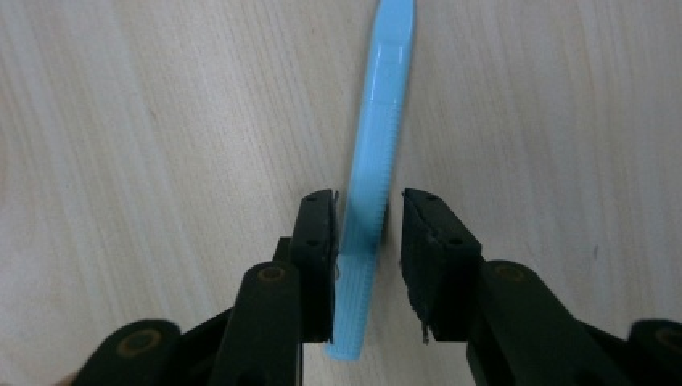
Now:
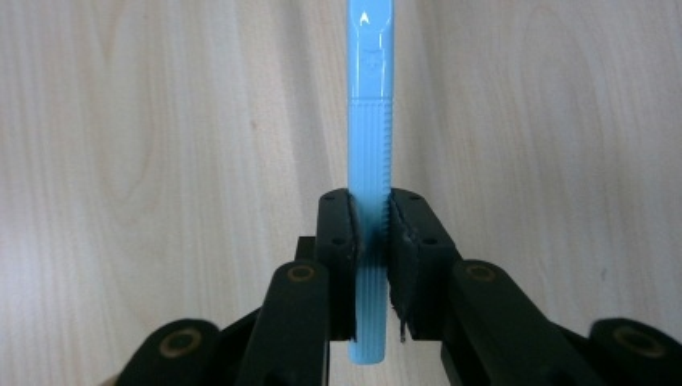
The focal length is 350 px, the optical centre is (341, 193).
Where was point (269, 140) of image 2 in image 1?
[177, 132]
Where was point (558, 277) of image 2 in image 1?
[548, 261]
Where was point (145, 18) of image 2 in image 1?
out of view
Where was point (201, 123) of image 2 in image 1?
[75, 115]
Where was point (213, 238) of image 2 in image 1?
[123, 270]
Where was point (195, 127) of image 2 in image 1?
[66, 123]
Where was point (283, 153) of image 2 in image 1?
[200, 148]
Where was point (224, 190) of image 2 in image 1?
[126, 206]
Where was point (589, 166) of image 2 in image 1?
[579, 128]
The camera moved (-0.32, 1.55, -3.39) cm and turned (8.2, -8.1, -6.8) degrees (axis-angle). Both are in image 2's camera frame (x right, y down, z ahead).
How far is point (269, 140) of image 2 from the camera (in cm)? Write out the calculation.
In image 1: (177, 132)
Lens distortion: small
With the camera's turn undone = (177, 132) rotated by (-8.2, 8.1, 6.8) degrees = (241, 170)
Disparity in y = 170 - 140 = 30 px
Pixels from centre = 170 - 193 = -23 px
Depth = (focal length * move down - pixels from centre * move ahead) / disparity = (350 * 1.55 - (-23) * (-3.39)) / 30 = (542.5 - 77.97) / 30 = 464.53 / 30 = 15.5 cm
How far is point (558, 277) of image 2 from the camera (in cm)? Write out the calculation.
In image 1: (548, 261)
Lens distortion: small
With the camera's turn undone = (548, 261) rotated by (-8.2, 8.1, 6.8) degrees = (619, 357)
Disparity in y = 357 - 277 = 80 px
Pixels from centre = 357 - 193 = 164 px
Depth = (focal length * move down - pixels from centre * move ahead) / disparity = (350 * 1.55 - 164 * (-3.39)) / 80 = (542.5 - (-555.96)) / 80 = 1098.46 / 80 = 13.7 cm
